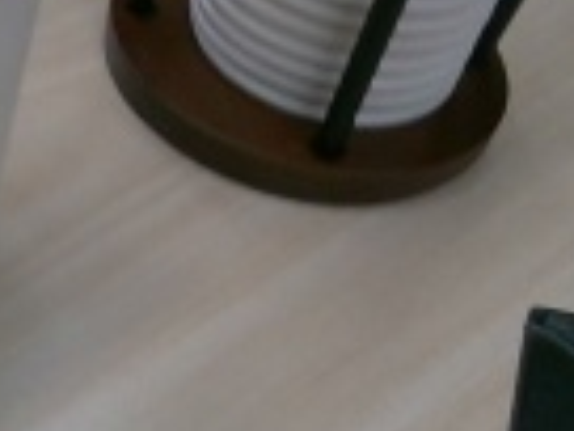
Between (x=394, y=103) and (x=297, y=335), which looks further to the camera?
(x=394, y=103)

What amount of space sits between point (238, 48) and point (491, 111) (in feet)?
0.228

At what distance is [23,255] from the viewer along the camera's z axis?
189 millimetres

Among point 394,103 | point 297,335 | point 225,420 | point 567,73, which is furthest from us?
point 567,73

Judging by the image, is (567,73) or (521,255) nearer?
(521,255)

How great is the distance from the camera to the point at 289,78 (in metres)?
0.222

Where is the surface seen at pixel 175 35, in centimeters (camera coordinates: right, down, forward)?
(-2.9, -4.6, 23.9)

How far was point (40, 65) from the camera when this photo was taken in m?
0.232

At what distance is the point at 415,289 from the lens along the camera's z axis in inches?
8.54

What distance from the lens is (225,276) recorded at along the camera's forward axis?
0.202m

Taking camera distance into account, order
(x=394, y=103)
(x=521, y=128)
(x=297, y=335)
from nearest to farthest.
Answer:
(x=297, y=335) → (x=394, y=103) → (x=521, y=128)

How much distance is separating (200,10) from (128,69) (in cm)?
2.3

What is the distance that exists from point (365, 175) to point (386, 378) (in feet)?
0.165

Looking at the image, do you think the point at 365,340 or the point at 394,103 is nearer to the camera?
the point at 365,340

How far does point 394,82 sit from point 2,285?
10.2 centimetres

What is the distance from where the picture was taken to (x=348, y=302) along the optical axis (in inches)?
8.18

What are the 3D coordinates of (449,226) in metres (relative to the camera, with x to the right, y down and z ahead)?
(0.038, 0.003, 0.235)

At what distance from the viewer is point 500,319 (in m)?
0.218

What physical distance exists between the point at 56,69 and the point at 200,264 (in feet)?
0.228

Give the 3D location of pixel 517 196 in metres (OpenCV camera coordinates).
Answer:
(0.057, -0.004, 0.251)

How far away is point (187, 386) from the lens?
0.179m

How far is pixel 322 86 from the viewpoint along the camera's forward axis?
0.728ft

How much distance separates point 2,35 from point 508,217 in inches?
5.96
